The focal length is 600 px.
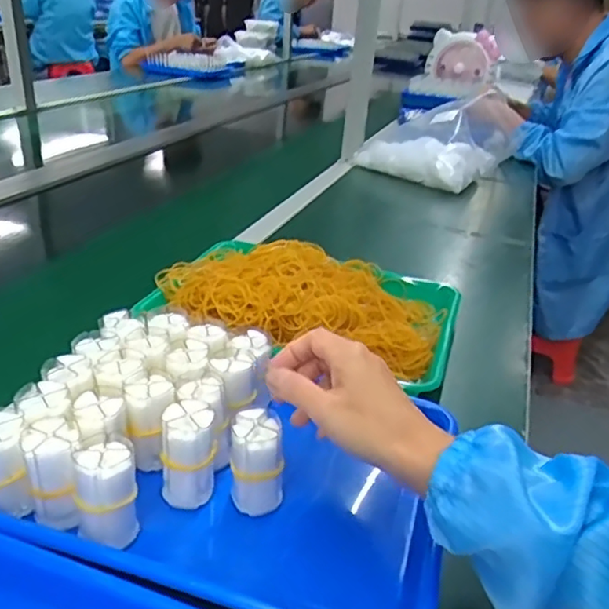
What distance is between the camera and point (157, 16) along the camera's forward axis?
94.65 inches

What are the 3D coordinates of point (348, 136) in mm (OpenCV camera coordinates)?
(94, -360, 1299)

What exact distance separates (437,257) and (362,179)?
0.24m

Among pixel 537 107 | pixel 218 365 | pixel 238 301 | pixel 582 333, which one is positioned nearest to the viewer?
pixel 218 365

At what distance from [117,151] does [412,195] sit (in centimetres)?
169.6

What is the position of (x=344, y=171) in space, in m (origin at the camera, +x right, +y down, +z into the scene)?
(0.088, -0.288, 1.310)

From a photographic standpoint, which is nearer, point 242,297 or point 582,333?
point 242,297

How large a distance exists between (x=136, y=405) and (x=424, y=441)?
0.21 m

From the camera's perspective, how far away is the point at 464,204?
1.16m

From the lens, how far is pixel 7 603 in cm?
36.0

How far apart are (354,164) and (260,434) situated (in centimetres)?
96.8

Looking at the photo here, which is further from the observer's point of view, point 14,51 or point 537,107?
point 537,107

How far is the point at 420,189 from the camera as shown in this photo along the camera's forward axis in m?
1.20

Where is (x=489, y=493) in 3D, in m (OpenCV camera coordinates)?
(0.101, 0.103, 0.327)

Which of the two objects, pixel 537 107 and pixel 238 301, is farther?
pixel 537 107

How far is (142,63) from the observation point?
7.156 feet

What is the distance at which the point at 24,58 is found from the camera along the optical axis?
1.51 meters

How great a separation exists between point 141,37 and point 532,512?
251.2 centimetres

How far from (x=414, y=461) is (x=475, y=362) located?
35.30 inches

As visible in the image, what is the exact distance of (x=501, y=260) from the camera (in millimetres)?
996

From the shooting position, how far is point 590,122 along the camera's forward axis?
145.1cm

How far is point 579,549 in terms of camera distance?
30.5 cm

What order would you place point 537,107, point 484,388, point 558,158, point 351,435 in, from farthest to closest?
point 537,107, point 558,158, point 484,388, point 351,435
